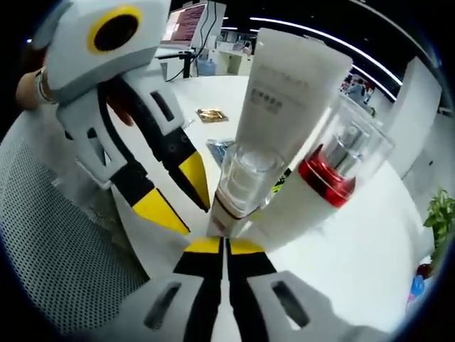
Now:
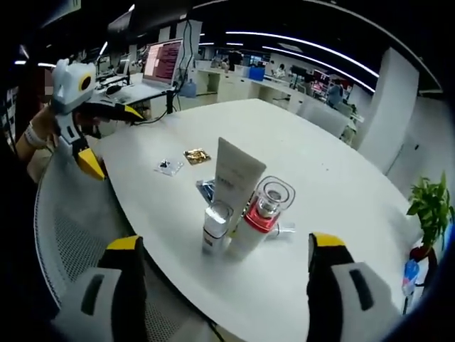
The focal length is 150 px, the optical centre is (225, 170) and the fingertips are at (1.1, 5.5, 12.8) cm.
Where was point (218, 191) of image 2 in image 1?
[248, 120]
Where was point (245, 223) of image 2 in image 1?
[299, 182]
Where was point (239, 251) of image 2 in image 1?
[265, 241]
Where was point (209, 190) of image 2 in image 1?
[223, 152]
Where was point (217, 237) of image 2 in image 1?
[240, 216]
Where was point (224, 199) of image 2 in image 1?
[258, 134]
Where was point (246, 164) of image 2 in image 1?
[313, 58]
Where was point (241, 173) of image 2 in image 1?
[301, 77]
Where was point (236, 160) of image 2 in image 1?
[293, 53]
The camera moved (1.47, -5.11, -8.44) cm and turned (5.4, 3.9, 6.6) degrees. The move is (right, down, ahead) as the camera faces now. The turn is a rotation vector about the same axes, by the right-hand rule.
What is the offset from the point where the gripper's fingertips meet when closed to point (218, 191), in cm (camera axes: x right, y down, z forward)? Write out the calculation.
Match in image 1: (248, 120)
Lens distortion: small
With the camera's turn undone = (248, 120) rotated by (-5.4, -3.9, -6.6) degrees = (232, 134)
Disparity in y = 134 - 191 = -57 px
Pixels from centre = 134 - 170 = -36 px
Depth = (focal length * move down - pixels from centre * move ahead) / disparity = (150 * (-5.11) - (-36) * (-8.44)) / (-57) = (-766.5 - 303.84) / (-57) = -1070.34 / (-57) = 18.8 cm
Right of the camera = (x - centre x) * depth / focal length = (218 - 225) * 18.8 / 150 = -0.9 cm
Down from the camera = (y - centre y) * depth / focal length = (191 - 170) * 18.8 / 150 = 2.6 cm
Offset = (right, down, depth) - fingertips = (-0.9, 2.6, 18.8) - (1.1, 5.5, 12.8) = (-2.0, -2.9, 6.0) cm
Would the fingertips close on that exact spot? no
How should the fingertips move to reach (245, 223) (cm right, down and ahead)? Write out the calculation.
Match in image 1: (299, 182)
Lens distortion: small
With the camera's turn undone = (299, 182) rotated by (-5.4, -3.9, -6.6) degrees = (289, 188)
Disparity in x = 289 - 245 = 44 px
Pixels from centre = 289 - 225 = 64 px
Depth = (focal length * move right - pixels from centre * move ahead) / disparity = (150 * 1.47 - 64 * (-8.44)) / 44 = (220.5 - (-540.16)) / 44 = 760.66 / 44 = 17.3 cm
Right of the camera ~ 2.4 cm
Down from the camera ~ 6.4 cm
Offset = (right, down, depth) - fingertips = (2.4, 6.4, 17.3) - (1.1, 5.5, 12.8) = (1.3, 0.9, 4.5) cm
Would the fingertips close on that exact spot? no
